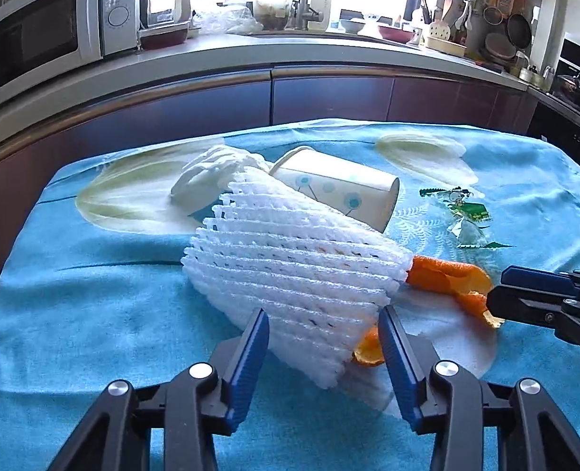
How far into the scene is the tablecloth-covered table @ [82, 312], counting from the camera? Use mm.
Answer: It's 149mm away.
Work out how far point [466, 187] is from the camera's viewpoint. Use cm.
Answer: Around 27.0cm.
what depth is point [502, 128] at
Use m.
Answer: It's roughly 1.077m from the lens.
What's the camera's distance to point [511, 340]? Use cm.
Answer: Roughly 14.1cm.
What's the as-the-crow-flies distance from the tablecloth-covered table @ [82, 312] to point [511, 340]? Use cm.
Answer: The distance is about 27.9cm.
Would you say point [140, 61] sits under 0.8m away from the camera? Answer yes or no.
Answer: yes
